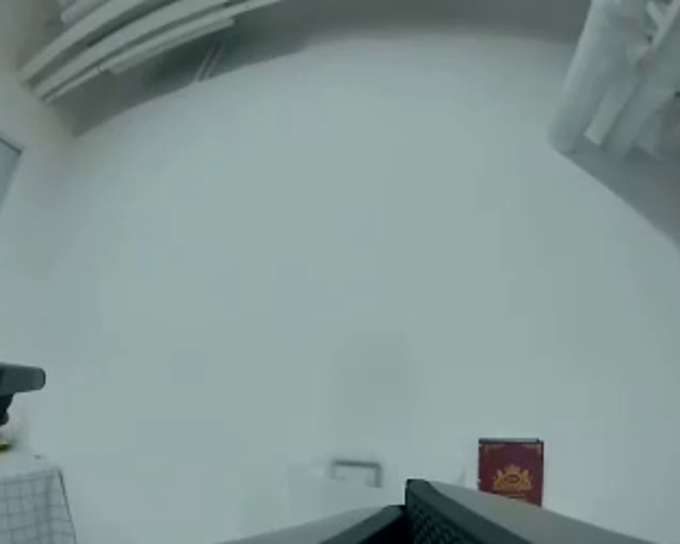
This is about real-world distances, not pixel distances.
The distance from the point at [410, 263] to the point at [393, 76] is seventy-seven centimetres.
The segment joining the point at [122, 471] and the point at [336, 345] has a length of ninety-nine centimetres.
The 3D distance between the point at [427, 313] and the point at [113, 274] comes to one hundred twenty-eight centimetres.
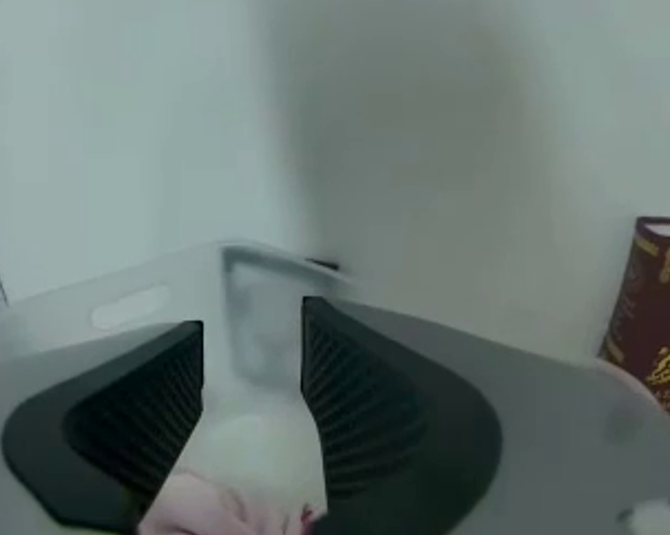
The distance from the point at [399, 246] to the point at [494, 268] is ten centimetres.
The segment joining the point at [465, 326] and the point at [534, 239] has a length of twelve centimetres.
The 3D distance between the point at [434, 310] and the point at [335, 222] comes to fifteen centimetres.
